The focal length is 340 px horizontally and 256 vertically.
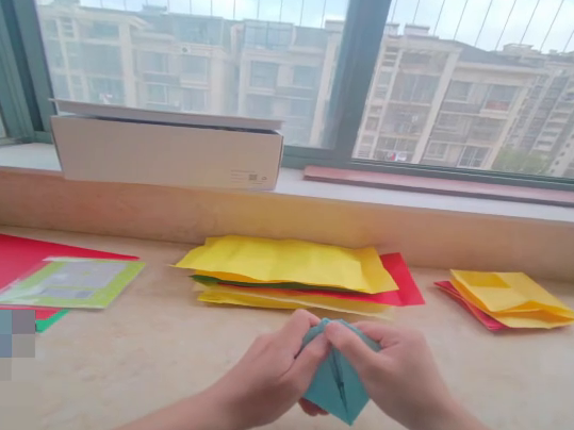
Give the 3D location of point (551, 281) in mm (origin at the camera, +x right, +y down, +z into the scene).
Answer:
(525, 176, 656)

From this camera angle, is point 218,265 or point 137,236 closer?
point 218,265

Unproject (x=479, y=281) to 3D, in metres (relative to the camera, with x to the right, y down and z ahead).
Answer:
(0.339, 0.156, 0.581)

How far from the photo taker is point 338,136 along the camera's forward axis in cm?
83.4

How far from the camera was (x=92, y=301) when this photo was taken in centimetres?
45.6

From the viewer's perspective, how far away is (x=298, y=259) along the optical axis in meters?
0.552

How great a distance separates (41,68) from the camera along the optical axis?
2.568ft

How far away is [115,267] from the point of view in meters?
0.562

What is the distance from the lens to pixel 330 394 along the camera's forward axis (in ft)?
0.882

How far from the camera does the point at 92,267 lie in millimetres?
550

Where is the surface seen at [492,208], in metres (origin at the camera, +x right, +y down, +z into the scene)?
(0.391, -0.016, 0.643)

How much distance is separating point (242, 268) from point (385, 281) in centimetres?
21.4

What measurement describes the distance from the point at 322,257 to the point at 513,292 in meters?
0.337

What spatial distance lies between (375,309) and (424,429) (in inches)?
9.26

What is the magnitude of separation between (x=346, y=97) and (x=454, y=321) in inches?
25.50

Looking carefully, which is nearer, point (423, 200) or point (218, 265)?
point (218, 265)

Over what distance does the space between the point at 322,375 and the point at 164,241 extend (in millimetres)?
516

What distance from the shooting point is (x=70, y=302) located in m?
0.447

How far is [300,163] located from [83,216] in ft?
1.623

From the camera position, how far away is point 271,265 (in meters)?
0.516
